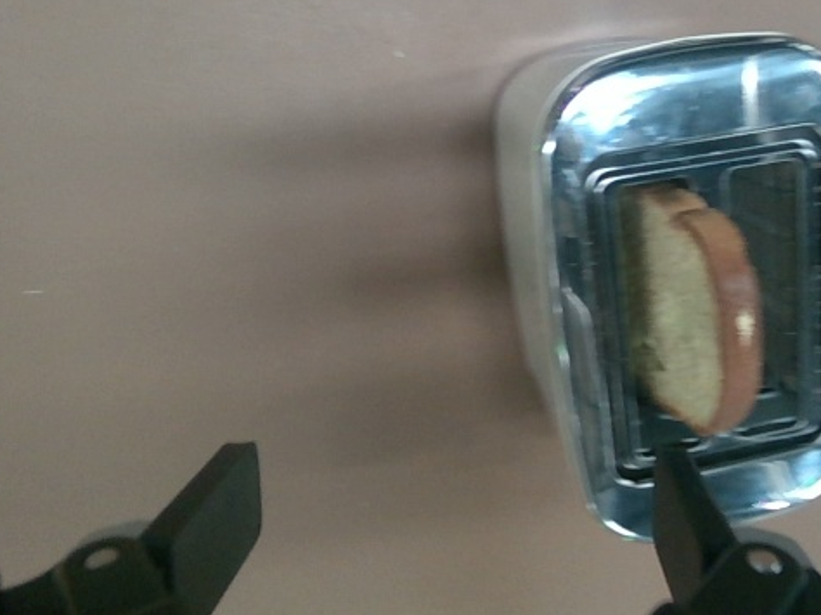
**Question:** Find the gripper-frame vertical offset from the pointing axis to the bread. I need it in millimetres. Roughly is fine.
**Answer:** 11 millimeters up

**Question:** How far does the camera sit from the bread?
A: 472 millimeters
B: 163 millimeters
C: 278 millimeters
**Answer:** C

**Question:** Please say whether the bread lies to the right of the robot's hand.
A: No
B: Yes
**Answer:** B

